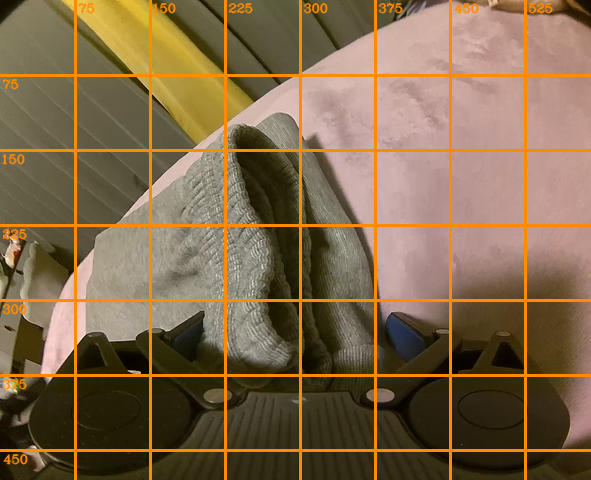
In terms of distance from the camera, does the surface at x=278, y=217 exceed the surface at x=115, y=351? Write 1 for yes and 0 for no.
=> 1
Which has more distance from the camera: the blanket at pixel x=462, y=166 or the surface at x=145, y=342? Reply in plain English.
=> Ranking the surface at x=145, y=342 and the blanket at pixel x=462, y=166 by depth, the farther comes out as the blanket at pixel x=462, y=166.
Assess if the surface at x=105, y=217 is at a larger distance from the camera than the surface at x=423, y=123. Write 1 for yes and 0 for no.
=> 1
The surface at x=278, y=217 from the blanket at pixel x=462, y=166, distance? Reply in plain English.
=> The blanket at pixel x=462, y=166 lies at a distance from the surface at x=278, y=217 of about 12.2 centimetres.
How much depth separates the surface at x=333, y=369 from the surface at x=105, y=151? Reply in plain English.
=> The distance from the camera to the surface at x=105, y=151 exceeds that to the surface at x=333, y=369 by 90.4 centimetres.
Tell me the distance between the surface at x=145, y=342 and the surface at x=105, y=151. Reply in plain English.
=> A string stretched from the surface at x=145, y=342 to the surface at x=105, y=151 would measure 138.8 centimetres.
